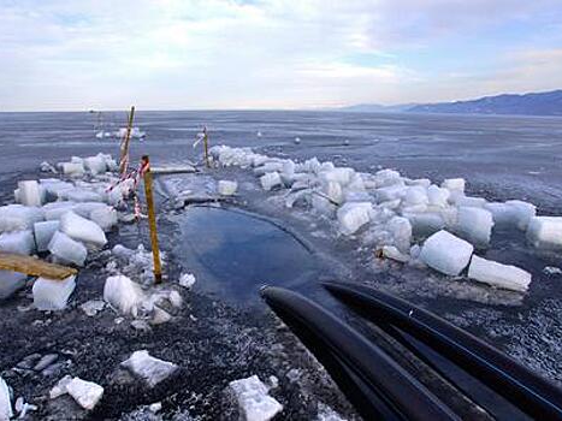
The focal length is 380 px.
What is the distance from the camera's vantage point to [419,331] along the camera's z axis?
2.86m

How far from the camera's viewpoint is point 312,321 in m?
2.92

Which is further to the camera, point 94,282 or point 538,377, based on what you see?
point 94,282

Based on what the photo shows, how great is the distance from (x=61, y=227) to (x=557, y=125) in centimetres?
6856

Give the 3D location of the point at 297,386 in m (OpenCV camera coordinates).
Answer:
(0.11, 1.18, 2.52)

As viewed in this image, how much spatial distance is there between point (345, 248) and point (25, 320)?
3665mm

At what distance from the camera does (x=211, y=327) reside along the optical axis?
3248 millimetres

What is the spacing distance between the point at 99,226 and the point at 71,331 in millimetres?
2440

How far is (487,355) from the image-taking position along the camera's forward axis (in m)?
2.46

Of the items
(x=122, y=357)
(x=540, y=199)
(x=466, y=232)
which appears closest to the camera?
(x=122, y=357)

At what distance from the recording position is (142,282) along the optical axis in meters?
4.05

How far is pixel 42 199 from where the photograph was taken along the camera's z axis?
6755mm

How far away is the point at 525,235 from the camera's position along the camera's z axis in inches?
225

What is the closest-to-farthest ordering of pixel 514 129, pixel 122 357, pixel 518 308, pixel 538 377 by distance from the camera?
pixel 538 377, pixel 122 357, pixel 518 308, pixel 514 129

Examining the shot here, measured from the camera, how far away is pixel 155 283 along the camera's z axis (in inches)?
159

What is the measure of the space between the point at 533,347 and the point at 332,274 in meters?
2.00

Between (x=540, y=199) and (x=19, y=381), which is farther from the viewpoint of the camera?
(x=540, y=199)

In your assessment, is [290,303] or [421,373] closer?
[421,373]

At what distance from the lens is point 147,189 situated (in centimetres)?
383

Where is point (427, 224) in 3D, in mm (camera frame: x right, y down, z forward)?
(2114, 199, 5396)

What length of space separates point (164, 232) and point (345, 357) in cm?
400

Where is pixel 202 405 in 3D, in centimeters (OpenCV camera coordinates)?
(-49, 122, 235)

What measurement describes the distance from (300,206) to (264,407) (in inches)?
207
